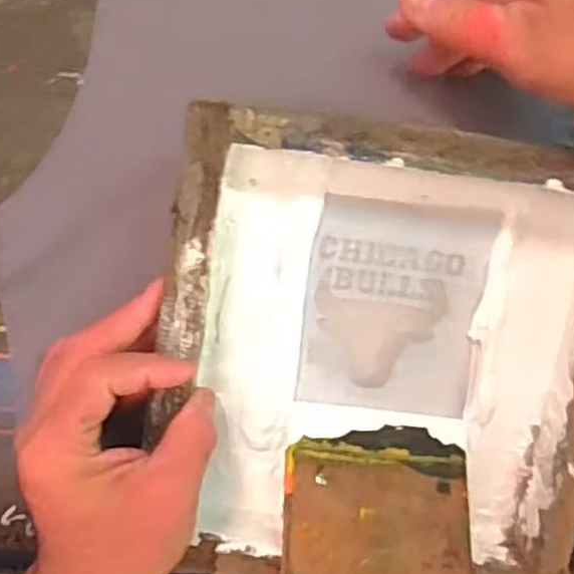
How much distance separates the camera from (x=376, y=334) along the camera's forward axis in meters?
0.435

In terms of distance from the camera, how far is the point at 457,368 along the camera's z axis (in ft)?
1.441

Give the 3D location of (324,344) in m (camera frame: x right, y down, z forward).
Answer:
(0.021, 0.033, 0.434)

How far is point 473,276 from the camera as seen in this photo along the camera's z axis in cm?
42.9

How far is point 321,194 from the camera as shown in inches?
16.18

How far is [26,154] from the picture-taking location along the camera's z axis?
0.467 meters

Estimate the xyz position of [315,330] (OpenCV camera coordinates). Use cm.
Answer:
(1.6, 2.5, 43.2)

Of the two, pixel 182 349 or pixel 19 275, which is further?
pixel 19 275

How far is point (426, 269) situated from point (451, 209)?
1.42 inches

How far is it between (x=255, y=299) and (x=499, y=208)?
14.3 centimetres

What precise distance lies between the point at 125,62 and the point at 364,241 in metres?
0.194

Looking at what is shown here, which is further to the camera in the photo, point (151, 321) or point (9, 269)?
point (9, 269)

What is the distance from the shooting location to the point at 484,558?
44.5 cm

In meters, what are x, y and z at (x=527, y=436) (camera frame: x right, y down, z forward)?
(0.141, 0.088, 0.453)

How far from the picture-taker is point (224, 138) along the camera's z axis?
1.201 feet

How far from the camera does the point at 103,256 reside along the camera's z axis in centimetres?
45.9

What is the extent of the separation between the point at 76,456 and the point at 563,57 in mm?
279

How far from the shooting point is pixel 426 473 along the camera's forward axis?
42.7 centimetres

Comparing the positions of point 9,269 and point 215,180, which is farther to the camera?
point 9,269

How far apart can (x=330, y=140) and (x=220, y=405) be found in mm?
170

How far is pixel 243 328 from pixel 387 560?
0.148m
